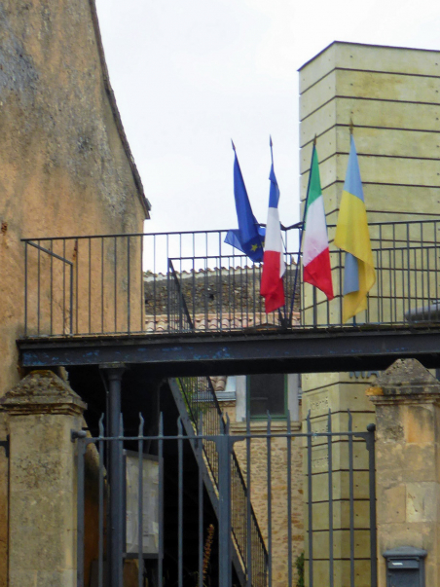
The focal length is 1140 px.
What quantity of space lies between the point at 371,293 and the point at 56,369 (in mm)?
7492

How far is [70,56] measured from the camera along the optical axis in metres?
13.4

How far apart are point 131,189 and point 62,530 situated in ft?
24.7

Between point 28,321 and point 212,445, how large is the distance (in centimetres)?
338

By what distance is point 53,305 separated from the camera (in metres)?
12.4

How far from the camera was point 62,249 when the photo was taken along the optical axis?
12.7 m

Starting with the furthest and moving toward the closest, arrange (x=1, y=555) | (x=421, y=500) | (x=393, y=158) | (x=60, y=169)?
(x=393, y=158), (x=60, y=169), (x=1, y=555), (x=421, y=500)

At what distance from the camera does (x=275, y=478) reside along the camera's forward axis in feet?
68.3

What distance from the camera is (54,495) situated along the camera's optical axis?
27.9 ft

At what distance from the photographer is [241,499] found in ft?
49.0

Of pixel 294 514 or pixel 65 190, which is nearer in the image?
pixel 65 190

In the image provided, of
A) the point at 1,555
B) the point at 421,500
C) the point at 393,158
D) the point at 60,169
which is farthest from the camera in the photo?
the point at 393,158

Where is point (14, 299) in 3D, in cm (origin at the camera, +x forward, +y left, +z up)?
(1136, 203, -6)

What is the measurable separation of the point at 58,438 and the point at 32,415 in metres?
0.28

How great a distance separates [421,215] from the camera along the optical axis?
19111mm

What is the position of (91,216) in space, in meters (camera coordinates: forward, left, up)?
(13.79, 1.53, 0.92)

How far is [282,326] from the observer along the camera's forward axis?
11520 millimetres

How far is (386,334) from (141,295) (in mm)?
5056

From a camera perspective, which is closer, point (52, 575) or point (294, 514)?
point (52, 575)

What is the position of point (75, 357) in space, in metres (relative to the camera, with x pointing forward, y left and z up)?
(11.44, 1.44, -0.64)

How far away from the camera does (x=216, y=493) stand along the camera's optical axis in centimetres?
1249

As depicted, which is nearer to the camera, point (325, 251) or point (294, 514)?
point (325, 251)

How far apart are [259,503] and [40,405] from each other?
41.3ft
